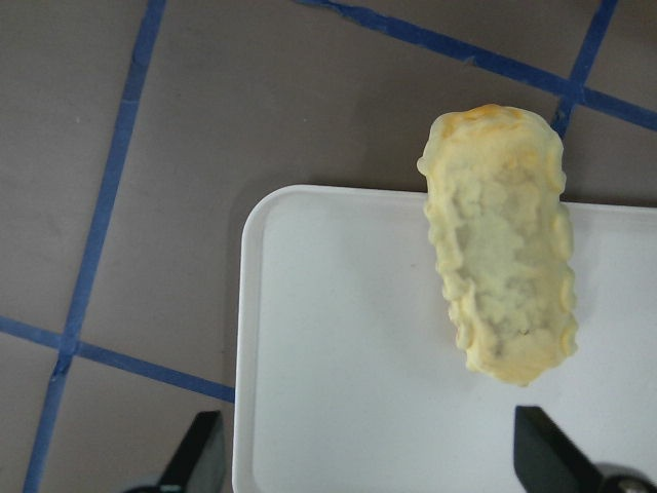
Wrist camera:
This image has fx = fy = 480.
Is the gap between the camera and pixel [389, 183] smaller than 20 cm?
No.
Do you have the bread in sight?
Yes.
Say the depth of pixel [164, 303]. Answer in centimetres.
Roughly 28.9 cm.
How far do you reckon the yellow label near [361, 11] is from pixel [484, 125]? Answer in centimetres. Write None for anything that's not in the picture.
None
